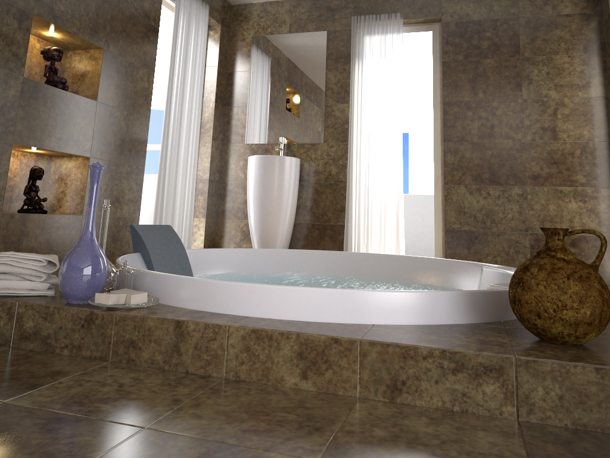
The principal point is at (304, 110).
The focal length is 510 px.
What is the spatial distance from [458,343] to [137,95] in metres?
3.03

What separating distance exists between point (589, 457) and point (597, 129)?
143 inches

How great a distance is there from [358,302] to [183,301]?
0.52 m

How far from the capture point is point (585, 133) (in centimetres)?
405

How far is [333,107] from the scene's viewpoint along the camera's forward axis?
4708 mm

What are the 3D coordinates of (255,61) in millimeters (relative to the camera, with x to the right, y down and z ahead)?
(-481, -482, 5036)

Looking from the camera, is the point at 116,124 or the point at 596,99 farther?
the point at 596,99

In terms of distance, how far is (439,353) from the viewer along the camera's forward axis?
113 centimetres

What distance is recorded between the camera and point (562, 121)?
13.5 feet

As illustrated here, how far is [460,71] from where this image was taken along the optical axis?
4436mm

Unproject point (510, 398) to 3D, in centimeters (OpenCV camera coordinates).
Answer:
(43, 60, 108)

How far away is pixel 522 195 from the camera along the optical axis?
4.09m

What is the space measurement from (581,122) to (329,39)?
88.1 inches

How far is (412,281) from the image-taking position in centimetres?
280

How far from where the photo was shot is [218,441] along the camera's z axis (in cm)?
91

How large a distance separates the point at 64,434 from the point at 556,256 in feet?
3.65

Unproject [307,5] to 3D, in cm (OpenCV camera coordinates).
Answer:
(3, -102, 501)

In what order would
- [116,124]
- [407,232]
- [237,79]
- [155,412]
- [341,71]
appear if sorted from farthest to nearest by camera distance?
[407,232], [237,79], [341,71], [116,124], [155,412]

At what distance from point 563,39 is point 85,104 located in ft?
12.1

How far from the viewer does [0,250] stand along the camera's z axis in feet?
8.49

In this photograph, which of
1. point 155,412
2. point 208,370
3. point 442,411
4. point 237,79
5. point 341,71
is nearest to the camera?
point 155,412

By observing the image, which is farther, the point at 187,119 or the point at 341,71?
the point at 341,71

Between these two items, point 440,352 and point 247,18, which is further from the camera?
point 247,18
